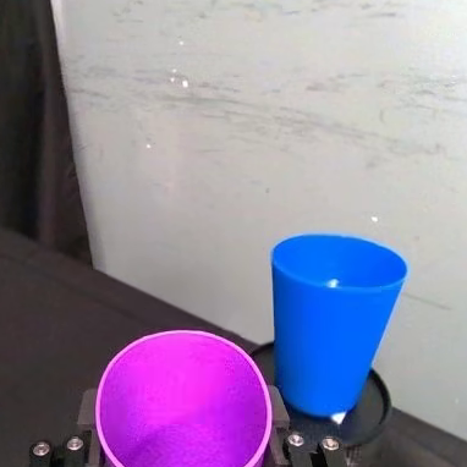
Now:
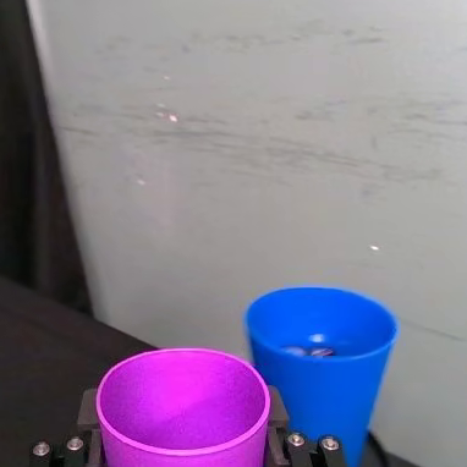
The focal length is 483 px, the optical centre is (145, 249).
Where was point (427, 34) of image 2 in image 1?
[442, 12]
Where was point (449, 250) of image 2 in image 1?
[444, 222]
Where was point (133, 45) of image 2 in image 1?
[150, 8]
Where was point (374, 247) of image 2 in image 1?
[374, 218]
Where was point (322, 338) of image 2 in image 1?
[337, 282]
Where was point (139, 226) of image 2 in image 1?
[144, 190]
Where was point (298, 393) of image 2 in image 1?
[317, 319]
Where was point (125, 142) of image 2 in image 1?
[135, 106]
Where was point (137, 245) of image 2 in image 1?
[141, 208]
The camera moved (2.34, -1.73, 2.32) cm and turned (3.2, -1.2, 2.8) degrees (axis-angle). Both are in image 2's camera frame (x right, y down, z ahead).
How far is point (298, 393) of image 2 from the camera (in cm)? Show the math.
In image 1: (317, 319)
Lens distortion: small
Without the rotation = (317, 319) rotated by (-3.2, 1.2, -2.8) degrees = (334, 339)
Shift in y = 339 - 393 = -54 px
Pixels from centre = 339 - 249 = 90 px
Depth = (focal length · move down - pixels from centre · move ahead) / shift = (483 · (-1.73) - 90 · 2.32) / (-54) = (-835.59 - 208.8) / (-54) = -1044.39 / (-54) = 19.3 cm
